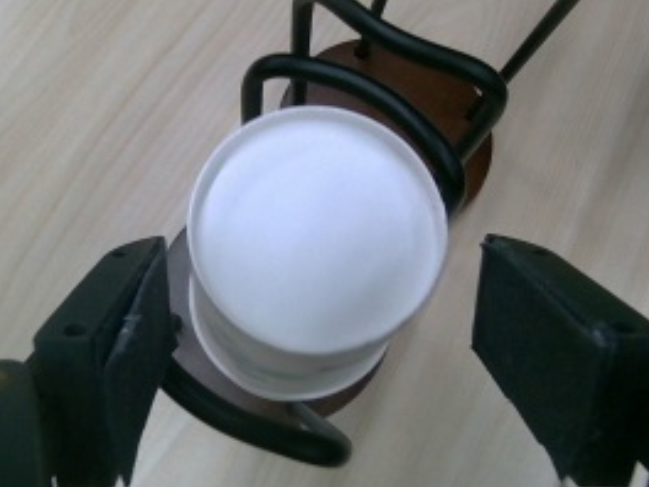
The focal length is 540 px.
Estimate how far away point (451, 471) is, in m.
0.231
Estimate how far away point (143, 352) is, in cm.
8.3
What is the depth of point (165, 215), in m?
0.258
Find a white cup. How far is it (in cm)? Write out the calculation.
Position in the image: (318, 220)
Edges: (192, 253), (443, 253)
Span in pixels = 443 - 192 = 251 px
Real span ≈ 5.5 cm
Depth = focal length * real span / span in pixels = 540 * 5.5 / 251 = 11.8 cm
